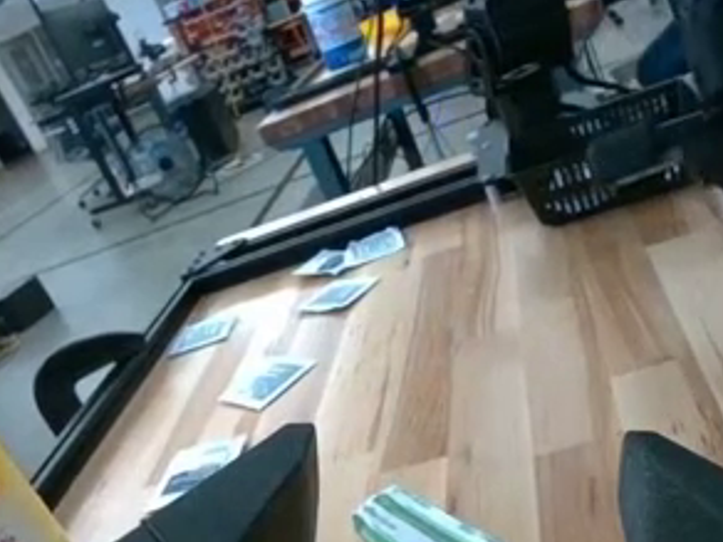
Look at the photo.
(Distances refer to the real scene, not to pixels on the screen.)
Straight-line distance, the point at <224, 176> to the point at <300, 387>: 4.50 meters.
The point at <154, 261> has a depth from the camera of 3.78 meters.
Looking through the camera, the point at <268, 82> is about 4.95 meters away.
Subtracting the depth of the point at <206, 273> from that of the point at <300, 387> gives -0.30 meters.
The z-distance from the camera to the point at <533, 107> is 0.70 meters.
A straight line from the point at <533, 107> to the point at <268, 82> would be 4.42 meters long.
